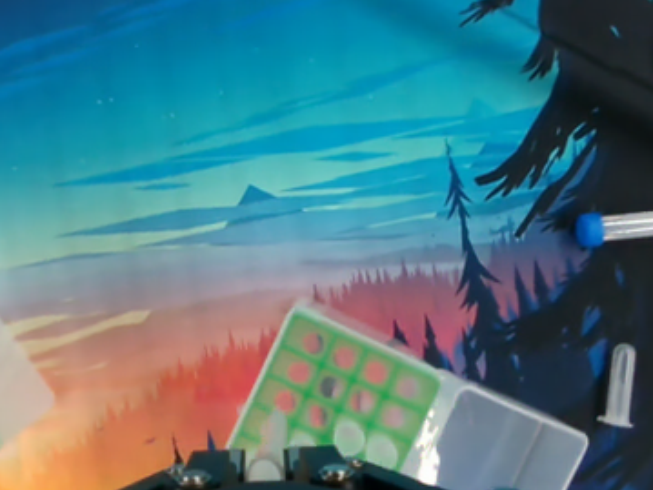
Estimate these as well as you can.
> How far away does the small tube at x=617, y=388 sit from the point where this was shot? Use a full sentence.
The depth of the small tube at x=617, y=388 is 55.7 cm.
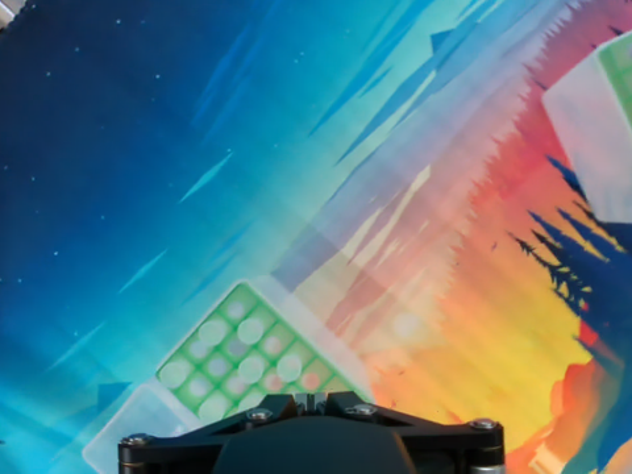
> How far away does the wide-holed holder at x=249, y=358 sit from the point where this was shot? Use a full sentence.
The depth of the wide-holed holder at x=249, y=358 is 38.4 cm.
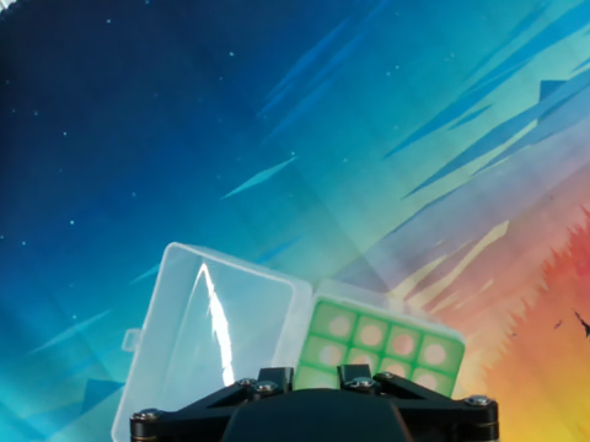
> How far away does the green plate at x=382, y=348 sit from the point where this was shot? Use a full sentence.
The depth of the green plate at x=382, y=348 is 29.6 cm.
